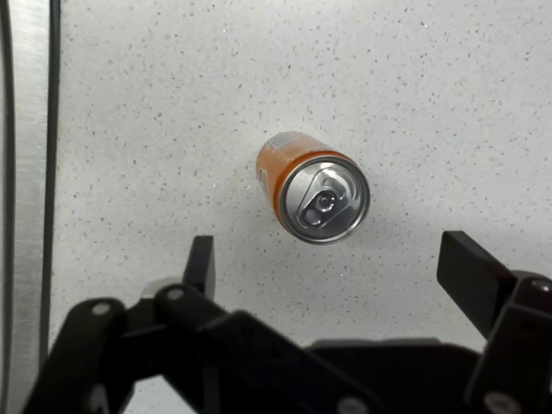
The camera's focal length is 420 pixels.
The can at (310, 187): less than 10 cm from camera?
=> no
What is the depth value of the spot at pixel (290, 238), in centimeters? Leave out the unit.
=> 35.7
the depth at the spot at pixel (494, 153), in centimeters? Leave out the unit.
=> 36.0
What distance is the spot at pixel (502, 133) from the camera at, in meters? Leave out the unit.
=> 0.356
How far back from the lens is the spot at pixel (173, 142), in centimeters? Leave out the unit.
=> 32.0
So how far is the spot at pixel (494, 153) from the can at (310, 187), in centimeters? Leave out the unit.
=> 20.4
